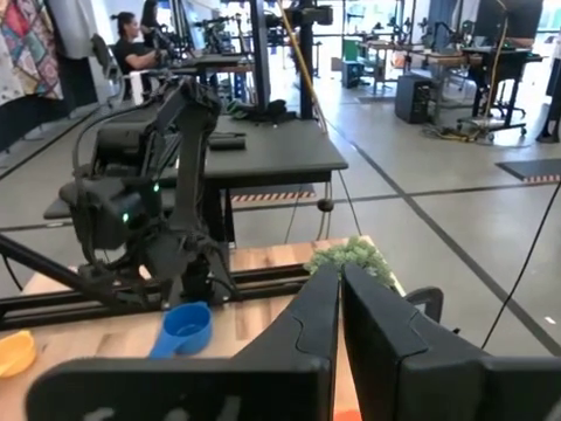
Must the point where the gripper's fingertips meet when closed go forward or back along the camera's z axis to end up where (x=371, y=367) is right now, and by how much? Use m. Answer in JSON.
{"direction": "back", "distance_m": 0.035}

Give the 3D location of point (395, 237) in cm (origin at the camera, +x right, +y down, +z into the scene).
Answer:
(79.3, 18.9, 255.1)

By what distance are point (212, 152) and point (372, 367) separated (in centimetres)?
103.3

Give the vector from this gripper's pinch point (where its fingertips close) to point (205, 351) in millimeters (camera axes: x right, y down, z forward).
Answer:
(-141, 213, 523)

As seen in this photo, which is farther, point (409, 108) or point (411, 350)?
point (409, 108)

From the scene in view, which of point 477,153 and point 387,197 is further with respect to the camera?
point 477,153

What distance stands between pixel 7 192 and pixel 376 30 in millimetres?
4782

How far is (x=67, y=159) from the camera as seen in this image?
3.87 meters

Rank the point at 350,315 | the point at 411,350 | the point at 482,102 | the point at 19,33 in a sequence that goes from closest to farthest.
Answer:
the point at 411,350
the point at 350,315
the point at 19,33
the point at 482,102

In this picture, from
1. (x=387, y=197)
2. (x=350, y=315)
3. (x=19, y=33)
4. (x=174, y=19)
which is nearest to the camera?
(x=350, y=315)

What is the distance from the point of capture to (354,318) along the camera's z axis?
0.08m

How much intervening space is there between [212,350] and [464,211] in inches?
107.03

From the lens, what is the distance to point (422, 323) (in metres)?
0.07

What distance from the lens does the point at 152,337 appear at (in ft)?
2.18

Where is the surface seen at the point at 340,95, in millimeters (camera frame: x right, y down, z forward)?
(977, -1847, 6034)

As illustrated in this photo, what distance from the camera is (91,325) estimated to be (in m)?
0.70

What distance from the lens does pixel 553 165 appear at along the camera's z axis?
3596 mm

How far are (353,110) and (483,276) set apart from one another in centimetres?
396.5

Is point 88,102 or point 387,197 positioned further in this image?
point 88,102

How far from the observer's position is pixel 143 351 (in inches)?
25.20

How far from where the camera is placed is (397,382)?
5.9 cm

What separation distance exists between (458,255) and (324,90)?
449.9cm

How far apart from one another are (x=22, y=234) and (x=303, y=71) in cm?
244.5

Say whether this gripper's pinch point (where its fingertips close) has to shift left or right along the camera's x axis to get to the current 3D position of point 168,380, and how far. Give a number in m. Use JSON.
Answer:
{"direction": "left", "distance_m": 0.028}

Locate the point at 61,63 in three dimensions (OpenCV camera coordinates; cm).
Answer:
(-281.7, -189.5, 505.4)

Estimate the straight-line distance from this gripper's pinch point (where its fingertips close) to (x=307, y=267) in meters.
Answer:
0.66

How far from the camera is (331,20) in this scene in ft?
3.66
